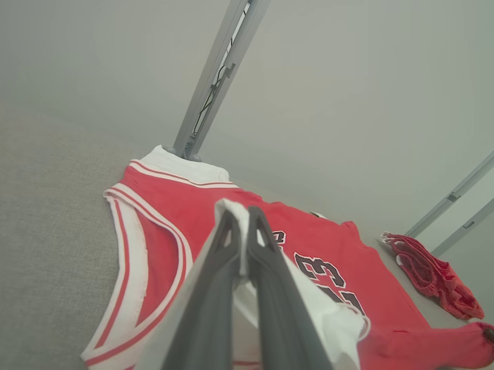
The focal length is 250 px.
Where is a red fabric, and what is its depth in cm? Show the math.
Position in the image: (436, 281)
Edges: (417, 289), (449, 264)
Apparent size = sqrt((449 - 417)^2 + (289 - 264)^2) = 41 px
True size: about 6.7 cm
Distance from the camera = focal length * true size / apparent size = 250 * 6.7 / 41 = 40.9 cm
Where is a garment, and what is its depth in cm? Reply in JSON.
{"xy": [169, 190], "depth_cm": 29.6}
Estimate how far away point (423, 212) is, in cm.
104.5
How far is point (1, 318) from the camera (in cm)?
13.4
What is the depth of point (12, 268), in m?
0.15
